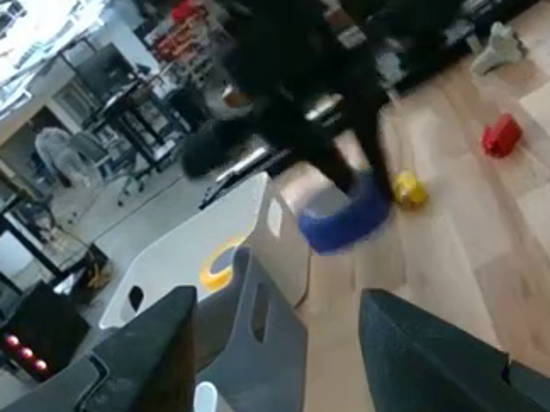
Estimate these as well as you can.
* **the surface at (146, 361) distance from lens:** 7.2 cm
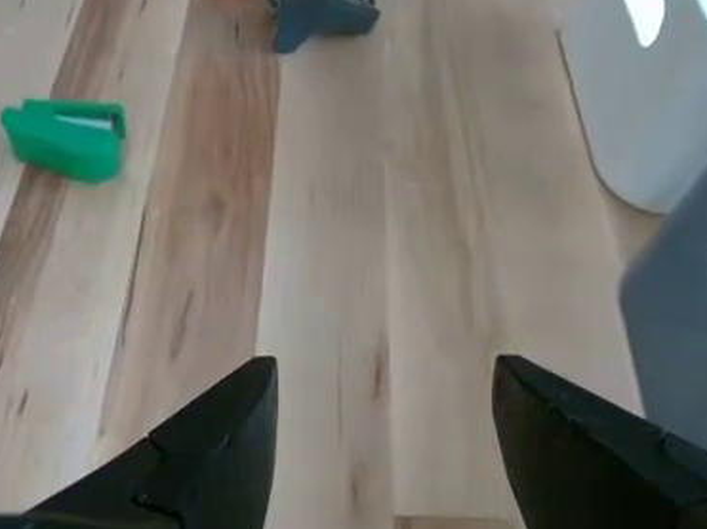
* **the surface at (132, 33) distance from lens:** 25.8 cm
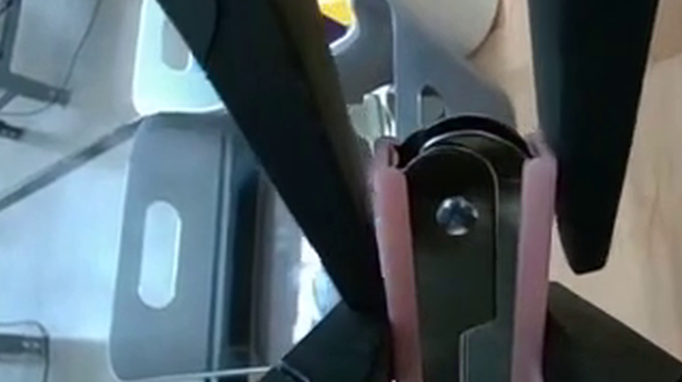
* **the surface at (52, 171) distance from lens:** 329.2 cm
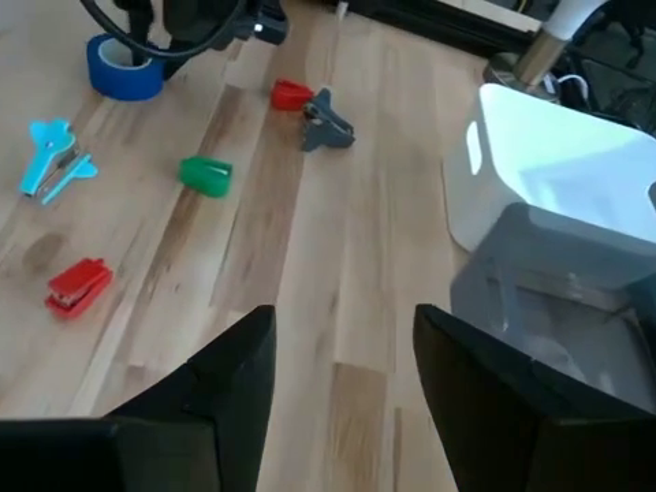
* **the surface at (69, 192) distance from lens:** 30.1 cm
